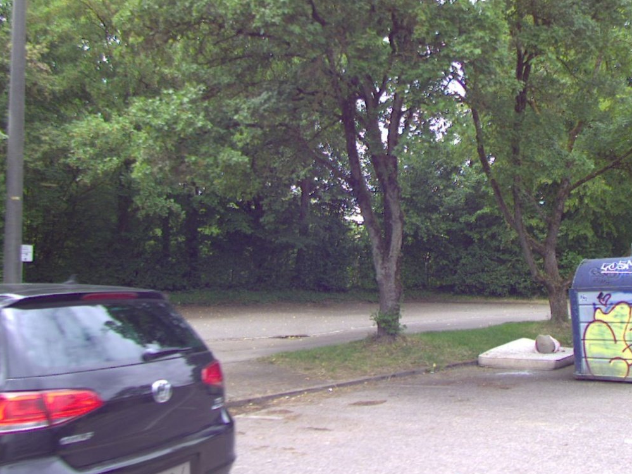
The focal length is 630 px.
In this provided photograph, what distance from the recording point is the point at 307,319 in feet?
63.0

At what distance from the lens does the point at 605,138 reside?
45.8ft

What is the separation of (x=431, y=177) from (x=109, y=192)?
1442 centimetres

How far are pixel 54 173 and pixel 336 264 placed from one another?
39.0ft

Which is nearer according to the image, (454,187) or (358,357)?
(358,357)

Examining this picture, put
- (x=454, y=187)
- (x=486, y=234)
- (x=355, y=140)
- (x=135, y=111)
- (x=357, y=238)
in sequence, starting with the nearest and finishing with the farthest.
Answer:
(x=135, y=111) < (x=355, y=140) < (x=486, y=234) < (x=454, y=187) < (x=357, y=238)

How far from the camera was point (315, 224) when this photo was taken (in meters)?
26.5

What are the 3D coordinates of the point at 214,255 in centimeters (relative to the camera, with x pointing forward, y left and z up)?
(2742, 440, -77)

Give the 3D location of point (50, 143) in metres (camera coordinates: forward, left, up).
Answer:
(19.68, 8.26, 2.79)

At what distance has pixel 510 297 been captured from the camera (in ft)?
86.1

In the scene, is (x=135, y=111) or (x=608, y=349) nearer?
(x=608, y=349)

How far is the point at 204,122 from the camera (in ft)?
33.2

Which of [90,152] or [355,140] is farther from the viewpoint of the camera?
[90,152]

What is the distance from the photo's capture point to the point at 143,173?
9072mm

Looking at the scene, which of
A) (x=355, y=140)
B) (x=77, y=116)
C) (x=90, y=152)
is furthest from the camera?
(x=77, y=116)

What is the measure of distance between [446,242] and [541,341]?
1706 centimetres

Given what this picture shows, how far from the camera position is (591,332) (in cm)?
872

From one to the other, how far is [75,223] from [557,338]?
21030 mm

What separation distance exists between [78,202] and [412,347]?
56.5 ft

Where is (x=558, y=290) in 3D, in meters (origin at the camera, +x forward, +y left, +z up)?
(13.79, -5.35, -1.13)

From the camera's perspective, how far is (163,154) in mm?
9184

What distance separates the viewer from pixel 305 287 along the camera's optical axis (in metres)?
27.2

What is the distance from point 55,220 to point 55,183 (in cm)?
137
